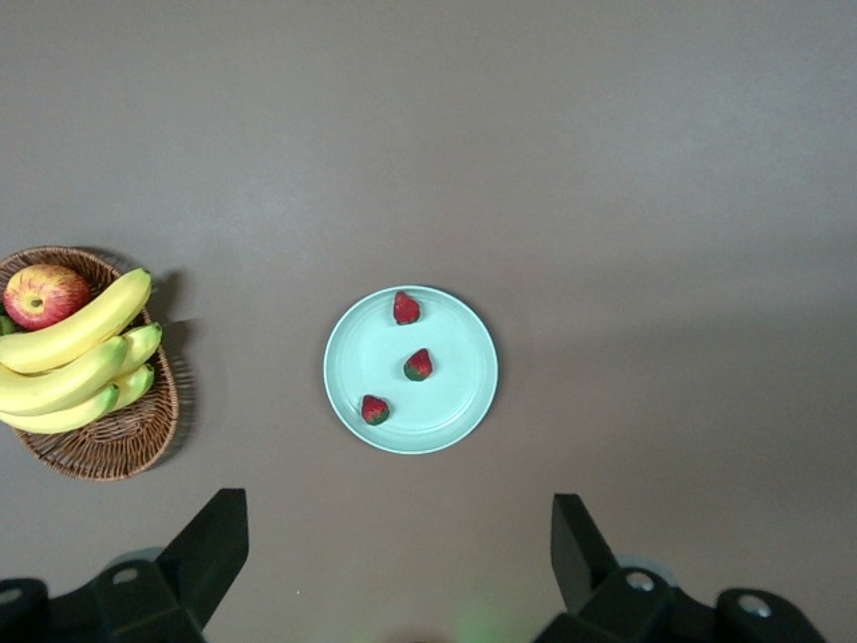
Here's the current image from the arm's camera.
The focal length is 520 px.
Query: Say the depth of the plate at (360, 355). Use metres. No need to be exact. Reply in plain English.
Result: The plate at (360, 355) has a depth from the camera of 0.61 m.
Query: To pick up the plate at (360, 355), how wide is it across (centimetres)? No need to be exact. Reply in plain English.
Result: Side to side, the width of the plate at (360, 355) is about 20 cm.
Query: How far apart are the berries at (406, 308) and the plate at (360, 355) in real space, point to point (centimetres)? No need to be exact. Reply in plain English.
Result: As the crow flies, the berries at (406, 308) to the plate at (360, 355) is 8 cm.
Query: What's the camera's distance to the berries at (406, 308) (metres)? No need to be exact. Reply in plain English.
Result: The distance between the lens and the berries at (406, 308) is 0.58 m.
